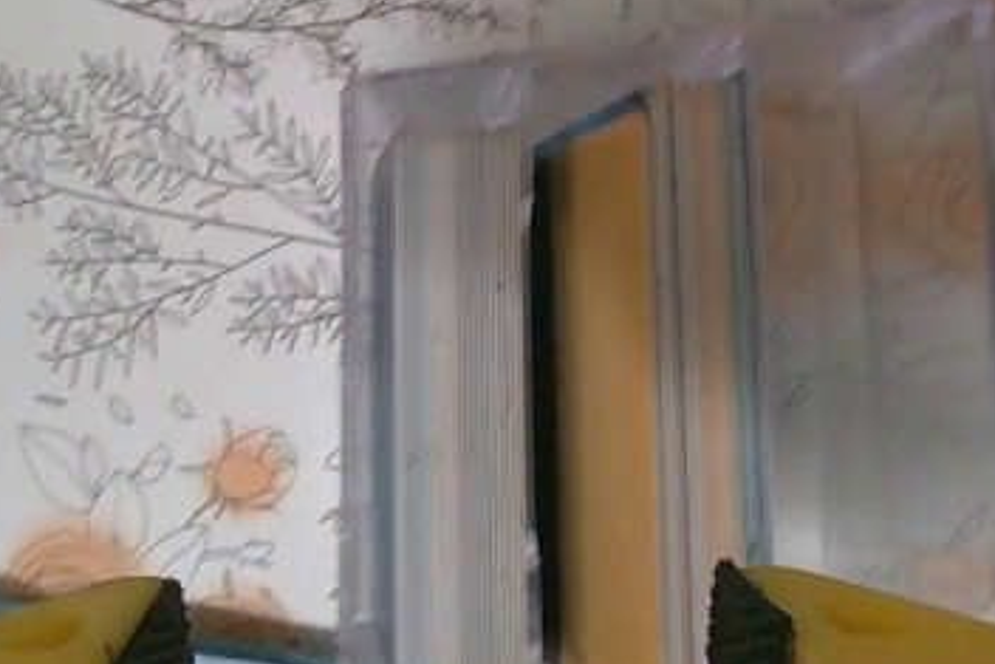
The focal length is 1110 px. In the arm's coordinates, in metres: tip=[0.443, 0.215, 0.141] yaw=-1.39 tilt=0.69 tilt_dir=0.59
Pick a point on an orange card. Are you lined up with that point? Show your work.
Orange card: pixel (614, 399)
Where the gripper would land if lowered vertically: (593, 535)
Error right in the picture ≈ 0.004 m
Error up in the picture ≈ 0.019 m
Picture right, in the arm's axes = (cos(yaw), sin(yaw)) = (cos(-1.39), sin(-1.39)) = (0.180, -0.984)
Picture up, in the arm's axes = (-sin(yaw), cos(yaw)) = (0.984, 0.180)
Move = error right × picture right + error up × picture up = 0.004 × (0.180, -0.984) + 0.019 × (0.984, 0.180) = (0.019, -0.001) m
Target = tip + move = (0.443, 0.215) + (0.019, -0.001) = (0.462, 0.214) m
Length of the move = √(0.019² + (-0.001)²) = 0.019 m
Lined up (within 0.02 m)? 0.019 < 0.02, so yes
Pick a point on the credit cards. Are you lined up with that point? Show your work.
Credit cards: pixel (476, 374)
Where the gripper would land if lowered vertically: (593, 535)
Error right in the picture ≈ -0.016 m
Error up in the picture ≈ 0.022 m
Picture right, in the arm's axes = (cos(yaw), sin(yaw)) = (cos(-1.39), sin(-1.39)) = (0.180, -0.984)
Picture up, in the arm's axes = (-sin(yaw), cos(yaw)) = (0.984, 0.180)
Move = error right × picture right + error up × picture up = -0.016 × (0.180, -0.984) + 0.022 × (0.984, 0.180) = (0.019, 0.020) m
Target = tip + move = (0.443, 0.215) + (0.019, 0.020) = (0.462, 0.235) m
Length of the move = √(0.019² + 0.020²) = 0.028 m
Lined up (within 0.02 m)? 0.028 ≥ 0.02, so no
